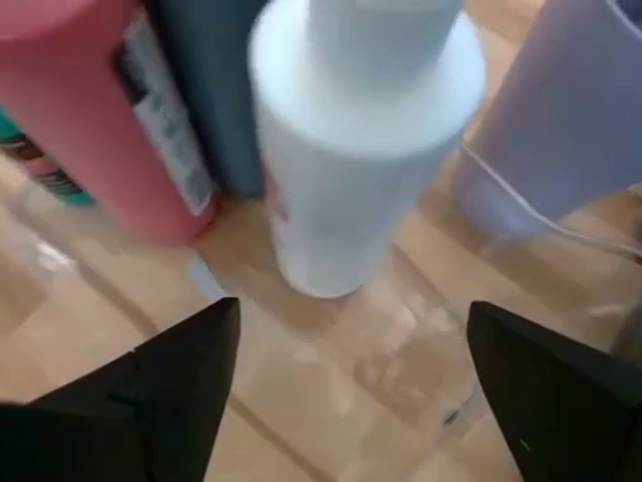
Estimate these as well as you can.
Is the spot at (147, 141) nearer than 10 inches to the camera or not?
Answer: yes
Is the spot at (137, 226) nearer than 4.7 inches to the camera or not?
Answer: no
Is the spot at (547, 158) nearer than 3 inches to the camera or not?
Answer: no
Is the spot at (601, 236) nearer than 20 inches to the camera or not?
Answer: yes
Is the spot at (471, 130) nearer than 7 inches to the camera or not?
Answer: no
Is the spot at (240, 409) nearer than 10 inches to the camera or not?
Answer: yes
